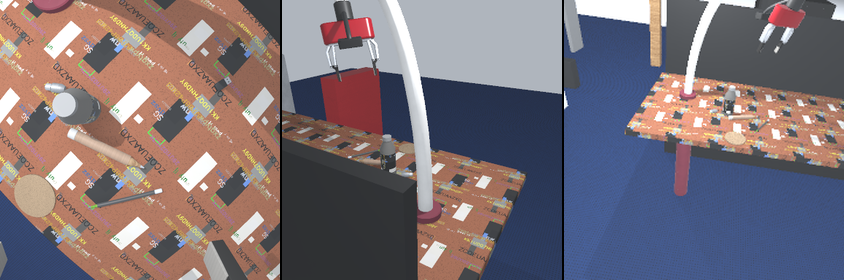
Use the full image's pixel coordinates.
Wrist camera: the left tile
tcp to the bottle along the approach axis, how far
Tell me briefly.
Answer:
About 203 mm, forward only.
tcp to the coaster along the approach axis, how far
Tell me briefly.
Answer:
About 303 mm, forward only.
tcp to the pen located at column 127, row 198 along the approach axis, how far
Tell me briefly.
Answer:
About 280 mm, forward only.
